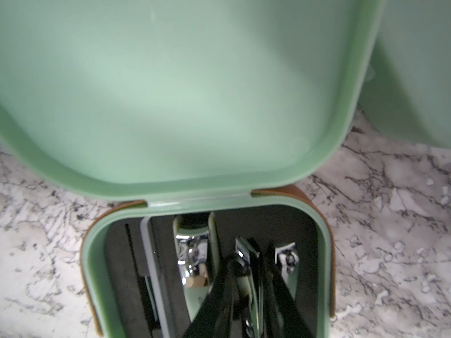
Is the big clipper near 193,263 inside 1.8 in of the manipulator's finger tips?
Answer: yep
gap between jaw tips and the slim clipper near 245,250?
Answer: 0.6 in
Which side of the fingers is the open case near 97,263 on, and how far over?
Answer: 2.6 in to the left
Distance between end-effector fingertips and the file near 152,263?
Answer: 1.8 in
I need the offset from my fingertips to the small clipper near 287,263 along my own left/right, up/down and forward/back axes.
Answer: 0.7 in to the right, 0.2 in up, 0.0 in back
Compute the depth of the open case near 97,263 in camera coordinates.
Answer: 3.3 in
